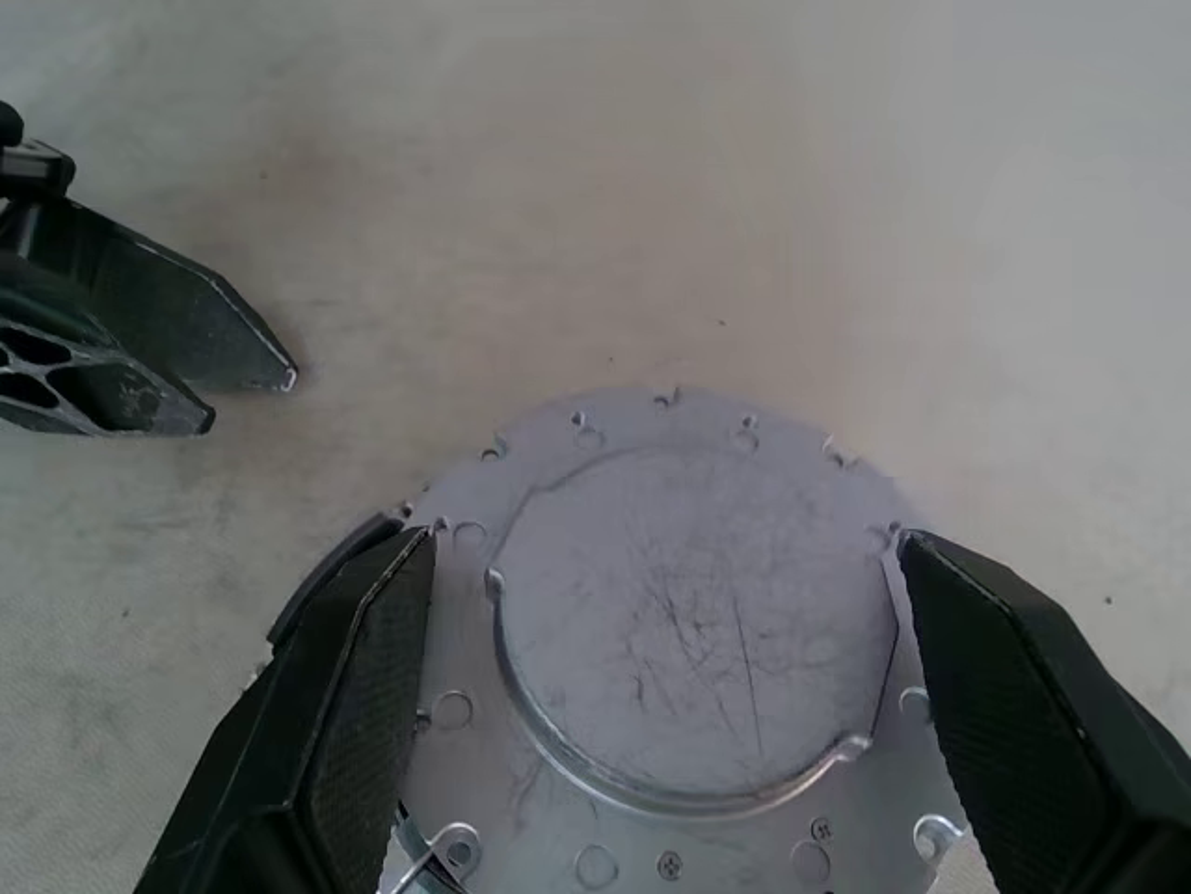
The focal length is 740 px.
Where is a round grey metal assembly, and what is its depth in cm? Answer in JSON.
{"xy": [676, 697], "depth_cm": 9.3}
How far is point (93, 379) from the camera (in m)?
0.123
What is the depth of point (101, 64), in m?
0.241
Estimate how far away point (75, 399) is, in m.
0.127
